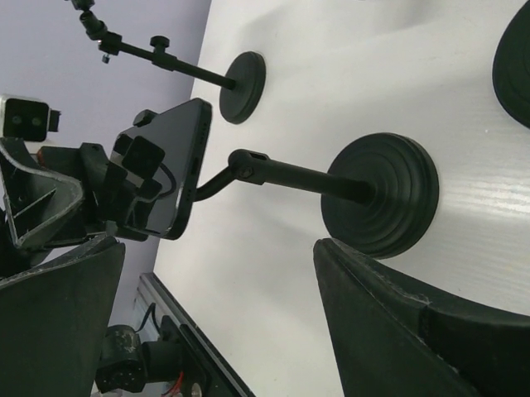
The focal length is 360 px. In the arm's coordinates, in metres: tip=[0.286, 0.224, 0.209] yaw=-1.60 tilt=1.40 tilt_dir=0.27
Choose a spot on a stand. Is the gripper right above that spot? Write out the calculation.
Stand: at (243, 83)
Where the gripper would land: (472, 275)
Gap right in the image ≈ -0.244 m
Gap up in the image ≈ 0.316 m
Image right, in the arm's axes = (cos(yaw), sin(yaw)) = (cos(-1.60), sin(-1.60)) = (-0.029, -1.000)
Image up, in the arm's axes = (-sin(yaw), cos(yaw)) = (1.000, -0.029)
Move = gap right · image right + gap up · image up = -0.244 · (-0.029, -1.000) + 0.316 · (1.000, -0.029) = (0.323, 0.235) m
Target = tip + move = (0.286, 0.224) + (0.323, 0.235) = (0.609, 0.459) m
Distance to move = √(0.323² + 0.235²) = 0.399 m
Lined up (within 0.02 m)? 0.399 ≥ 0.02, so no
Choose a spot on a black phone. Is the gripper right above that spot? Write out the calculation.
Black phone: at (176, 130)
Where the gripper would land: (472, 275)
Gap right in the image ≈ -0.026 m
Gap up in the image ≈ 0.062 m
Image right, in the arm's axes = (cos(yaw), sin(yaw)) = (cos(-1.60), sin(-1.60)) = (-0.029, -1.000)
Image up, in the arm's axes = (-sin(yaw), cos(yaw)) = (1.000, -0.029)
Move = gap right · image right + gap up · image up = -0.026 · (-0.029, -1.000) + 0.062 · (1.000, -0.029) = (0.063, 0.024) m
Target = tip + move = (0.286, 0.224) + (0.063, 0.024) = (0.349, 0.248) m
Distance to move = √(0.063² + 0.024²) = 0.067 m
Lined up (within 0.02 m)? 0.067 ≥ 0.02, so no
